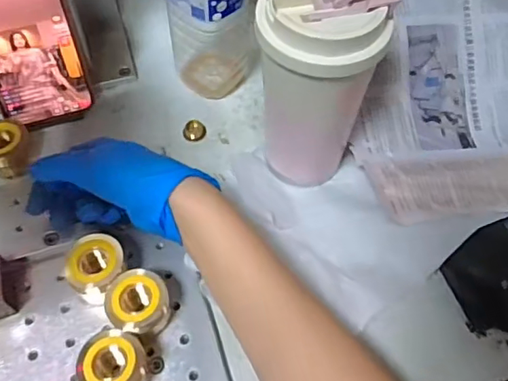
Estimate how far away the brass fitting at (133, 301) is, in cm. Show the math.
Edges: (104, 301), (170, 301)
Actual size ≈ 4.6 cm
Apparent size = 170 − 104 = 66 px
Focal length ≈ 530 px
Depth = focal length × actual size ÷ apparent size = 530 × 4.6 ÷ 66 = 36.9 cm
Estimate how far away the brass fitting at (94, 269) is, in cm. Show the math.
Edges: (112, 236), (75, 291)
Actual size ≈ 4.8 cm
Apparent size = √((112 − 75)² + (291 − 236)²) = 66 px
Depth = focal length × actual size ÷ apparent size = 530 × 4.8 ÷ 66 = 38.5 cm
